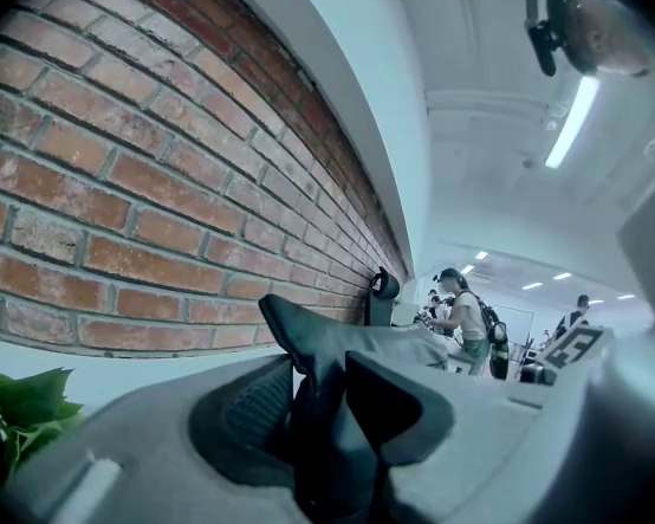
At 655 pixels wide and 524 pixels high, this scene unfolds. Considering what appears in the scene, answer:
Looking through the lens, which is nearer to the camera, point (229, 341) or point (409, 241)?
point (229, 341)

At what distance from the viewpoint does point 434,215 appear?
100.80 inches

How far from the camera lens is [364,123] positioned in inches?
16.94

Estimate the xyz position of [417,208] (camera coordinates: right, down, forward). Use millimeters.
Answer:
(699, -414, 1280)

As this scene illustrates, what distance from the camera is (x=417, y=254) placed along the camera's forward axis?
6.574 ft

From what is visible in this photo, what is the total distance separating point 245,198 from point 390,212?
0.78 metres

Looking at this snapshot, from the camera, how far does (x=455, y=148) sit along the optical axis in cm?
183.5

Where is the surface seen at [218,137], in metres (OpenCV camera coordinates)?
(-0.183, -0.213, 0.239)

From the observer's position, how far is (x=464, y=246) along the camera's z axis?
7.558 ft

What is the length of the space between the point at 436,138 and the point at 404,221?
185.5 cm

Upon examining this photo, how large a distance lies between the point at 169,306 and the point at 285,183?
13.42 inches

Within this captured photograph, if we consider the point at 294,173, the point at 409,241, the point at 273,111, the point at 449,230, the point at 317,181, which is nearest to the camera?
the point at 273,111

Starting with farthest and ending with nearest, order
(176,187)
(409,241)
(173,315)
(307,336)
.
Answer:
(409,241)
(173,315)
(176,187)
(307,336)

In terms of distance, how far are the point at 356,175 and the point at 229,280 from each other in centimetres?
59.0

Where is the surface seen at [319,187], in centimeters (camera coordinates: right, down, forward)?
(-2.1, -21.6, 49.6)

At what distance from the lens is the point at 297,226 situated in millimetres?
452

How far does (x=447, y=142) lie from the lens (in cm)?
180.6

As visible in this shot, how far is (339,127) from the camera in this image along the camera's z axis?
19.71 inches

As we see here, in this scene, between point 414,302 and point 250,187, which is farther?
point 414,302

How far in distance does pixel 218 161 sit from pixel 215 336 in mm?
331

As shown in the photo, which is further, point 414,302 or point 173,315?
point 414,302

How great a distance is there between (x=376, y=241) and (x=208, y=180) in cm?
91.1

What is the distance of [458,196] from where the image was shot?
250.0 centimetres
